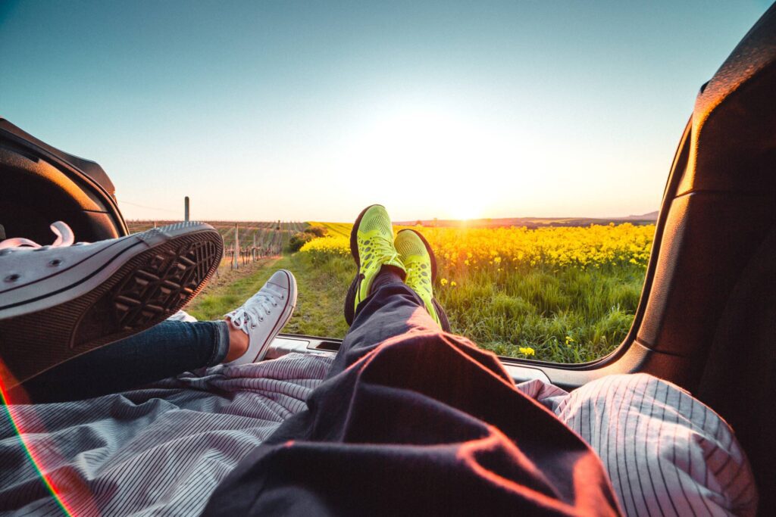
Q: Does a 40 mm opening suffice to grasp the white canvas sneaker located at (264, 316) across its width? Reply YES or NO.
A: NO
